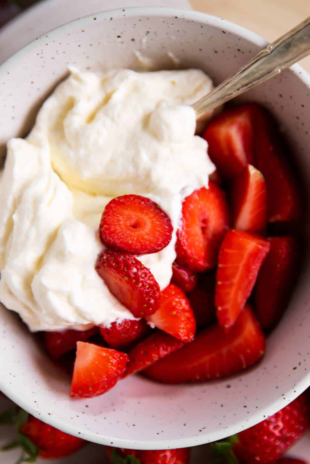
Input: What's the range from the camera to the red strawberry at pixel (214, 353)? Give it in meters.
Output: 0.242
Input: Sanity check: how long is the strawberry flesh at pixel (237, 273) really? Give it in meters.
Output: 0.032
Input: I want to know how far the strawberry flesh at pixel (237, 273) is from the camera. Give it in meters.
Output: 0.237
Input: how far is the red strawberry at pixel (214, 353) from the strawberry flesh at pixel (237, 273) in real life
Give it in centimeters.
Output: 2.9
